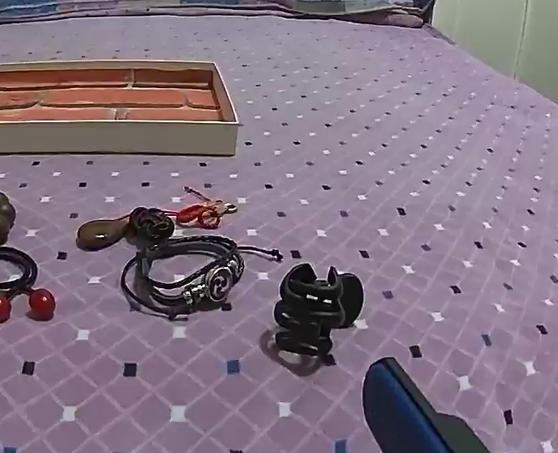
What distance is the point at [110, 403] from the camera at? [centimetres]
I'd estimate 21.5 cm.
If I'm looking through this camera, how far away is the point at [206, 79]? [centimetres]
About 66.2 cm from the camera.
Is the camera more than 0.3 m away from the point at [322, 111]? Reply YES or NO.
YES
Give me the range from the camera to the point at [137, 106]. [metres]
Approximately 0.565 m.
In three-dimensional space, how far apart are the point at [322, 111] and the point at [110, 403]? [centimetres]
Somewhere around 48.9 cm.
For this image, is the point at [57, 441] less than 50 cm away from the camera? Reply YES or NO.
YES
